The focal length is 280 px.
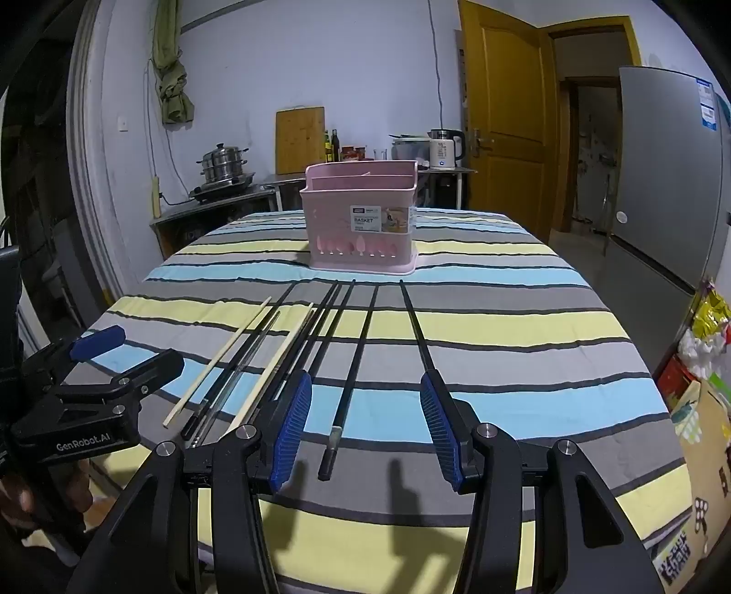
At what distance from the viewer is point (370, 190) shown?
306 millimetres

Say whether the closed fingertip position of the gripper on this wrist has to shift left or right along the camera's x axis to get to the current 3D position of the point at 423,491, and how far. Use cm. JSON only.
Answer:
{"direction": "right", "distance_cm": 3.4}

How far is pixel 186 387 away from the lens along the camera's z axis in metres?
0.21

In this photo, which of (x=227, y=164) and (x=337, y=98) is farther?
(x=337, y=98)

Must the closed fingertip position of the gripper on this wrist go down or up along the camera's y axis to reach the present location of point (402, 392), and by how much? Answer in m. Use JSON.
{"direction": "down", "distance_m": 0.026}

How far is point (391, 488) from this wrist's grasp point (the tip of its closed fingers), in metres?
0.07

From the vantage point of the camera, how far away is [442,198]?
173.1 centimetres

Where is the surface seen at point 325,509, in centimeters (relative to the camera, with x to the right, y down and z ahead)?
(-2.1, 11.4, 12.7)

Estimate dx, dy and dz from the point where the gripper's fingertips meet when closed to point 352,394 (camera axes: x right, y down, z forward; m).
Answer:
(-0.010, 0.028, 0.073)

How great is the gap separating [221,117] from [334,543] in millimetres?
2025

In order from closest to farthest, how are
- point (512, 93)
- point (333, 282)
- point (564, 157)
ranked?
point (333, 282)
point (512, 93)
point (564, 157)

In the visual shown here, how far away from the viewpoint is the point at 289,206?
1584 millimetres

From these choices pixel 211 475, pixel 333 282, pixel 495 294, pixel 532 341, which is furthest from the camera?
pixel 333 282

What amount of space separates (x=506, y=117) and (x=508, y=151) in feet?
0.76

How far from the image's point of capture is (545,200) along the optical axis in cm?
165.3

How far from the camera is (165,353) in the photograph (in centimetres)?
13.7

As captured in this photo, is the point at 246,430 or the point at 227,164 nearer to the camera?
the point at 246,430

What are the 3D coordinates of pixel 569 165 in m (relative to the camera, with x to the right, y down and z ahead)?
(2.334, -1.597, 2.235)

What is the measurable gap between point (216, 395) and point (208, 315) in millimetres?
135

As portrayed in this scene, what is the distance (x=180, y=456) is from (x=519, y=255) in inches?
17.54

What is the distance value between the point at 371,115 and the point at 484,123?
71.6 cm

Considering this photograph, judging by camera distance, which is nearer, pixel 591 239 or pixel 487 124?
pixel 487 124

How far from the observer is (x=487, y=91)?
1202 mm

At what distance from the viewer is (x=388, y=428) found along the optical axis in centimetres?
17.5

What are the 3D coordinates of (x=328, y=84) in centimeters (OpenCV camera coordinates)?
(-21.9, -140.8, 136.4)

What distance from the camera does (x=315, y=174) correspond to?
0.36 metres

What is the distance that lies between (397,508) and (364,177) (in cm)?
35.4
